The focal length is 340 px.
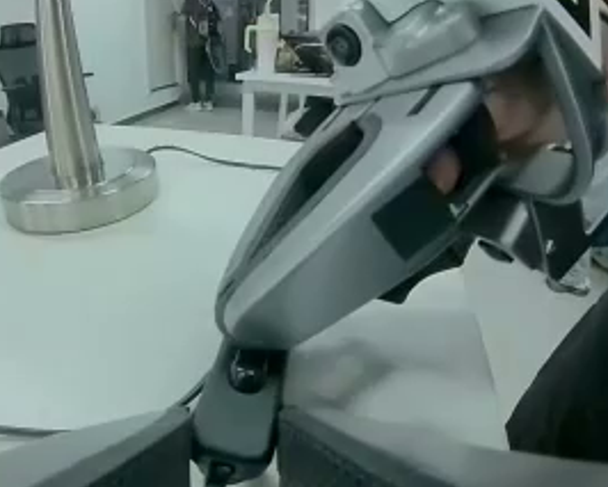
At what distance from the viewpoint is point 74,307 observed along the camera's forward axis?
17.4cm

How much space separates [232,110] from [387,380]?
14.407 ft

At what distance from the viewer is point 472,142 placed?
10.6 centimetres

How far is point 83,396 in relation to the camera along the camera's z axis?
129 millimetres

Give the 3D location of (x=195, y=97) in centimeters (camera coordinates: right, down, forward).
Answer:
(-138.7, -197.2, 421.8)

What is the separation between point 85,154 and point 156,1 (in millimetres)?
4553

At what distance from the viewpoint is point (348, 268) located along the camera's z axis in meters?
0.105

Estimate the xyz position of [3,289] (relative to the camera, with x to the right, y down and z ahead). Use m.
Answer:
(-0.195, 0.031, 0.172)

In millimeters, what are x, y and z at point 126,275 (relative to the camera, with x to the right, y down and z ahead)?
(-117, 22, 208)

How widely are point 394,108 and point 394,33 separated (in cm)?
3.1

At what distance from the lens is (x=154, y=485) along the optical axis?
78 mm

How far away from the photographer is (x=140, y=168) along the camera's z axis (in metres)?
0.304

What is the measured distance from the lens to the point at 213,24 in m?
3.926

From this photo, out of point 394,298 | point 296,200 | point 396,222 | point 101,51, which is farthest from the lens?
point 101,51

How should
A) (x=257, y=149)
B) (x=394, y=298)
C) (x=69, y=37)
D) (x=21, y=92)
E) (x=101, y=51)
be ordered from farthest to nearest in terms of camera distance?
(x=101, y=51) → (x=21, y=92) → (x=257, y=149) → (x=69, y=37) → (x=394, y=298)

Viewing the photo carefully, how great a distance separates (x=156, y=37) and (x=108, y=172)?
4.453 meters

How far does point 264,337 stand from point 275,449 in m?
0.039

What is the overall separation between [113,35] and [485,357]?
402.9 centimetres

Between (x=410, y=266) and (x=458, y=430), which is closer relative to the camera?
(x=410, y=266)

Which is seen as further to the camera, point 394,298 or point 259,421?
point 394,298

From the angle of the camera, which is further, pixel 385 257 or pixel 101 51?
pixel 101 51

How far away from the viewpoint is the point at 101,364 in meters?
0.146

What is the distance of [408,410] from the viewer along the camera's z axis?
15.8cm
